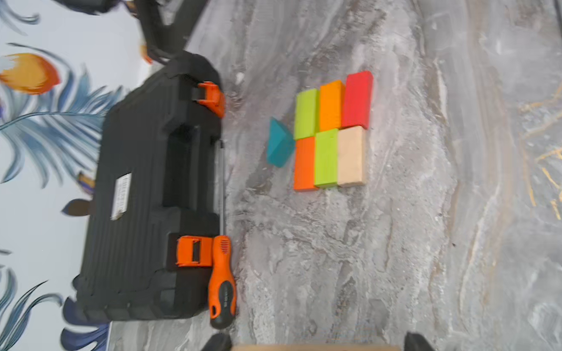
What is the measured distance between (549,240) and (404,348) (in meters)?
0.197

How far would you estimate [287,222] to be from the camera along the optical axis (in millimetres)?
354

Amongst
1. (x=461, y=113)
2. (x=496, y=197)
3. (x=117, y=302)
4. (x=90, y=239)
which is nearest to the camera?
(x=496, y=197)

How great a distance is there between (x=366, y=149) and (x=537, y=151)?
151mm

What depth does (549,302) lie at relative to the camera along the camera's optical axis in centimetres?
17.8

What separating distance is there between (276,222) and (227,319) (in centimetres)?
12.9

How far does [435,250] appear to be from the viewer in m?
0.236

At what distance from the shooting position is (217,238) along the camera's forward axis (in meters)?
0.402

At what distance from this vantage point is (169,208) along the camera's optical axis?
39.2 centimetres

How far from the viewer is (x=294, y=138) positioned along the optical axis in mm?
359

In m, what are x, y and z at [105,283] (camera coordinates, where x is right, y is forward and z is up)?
(-0.252, 0.451, -0.149)

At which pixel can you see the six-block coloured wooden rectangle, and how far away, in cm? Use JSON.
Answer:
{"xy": [331, 135], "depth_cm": 32.3}

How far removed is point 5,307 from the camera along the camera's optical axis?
20.92 inches

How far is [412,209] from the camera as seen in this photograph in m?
0.258

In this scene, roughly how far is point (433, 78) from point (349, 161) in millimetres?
116

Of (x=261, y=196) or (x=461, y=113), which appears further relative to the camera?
(x=261, y=196)

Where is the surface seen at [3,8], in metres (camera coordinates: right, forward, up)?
(-0.494, 0.604, 0.280)

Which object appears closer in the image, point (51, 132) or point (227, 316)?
point (227, 316)
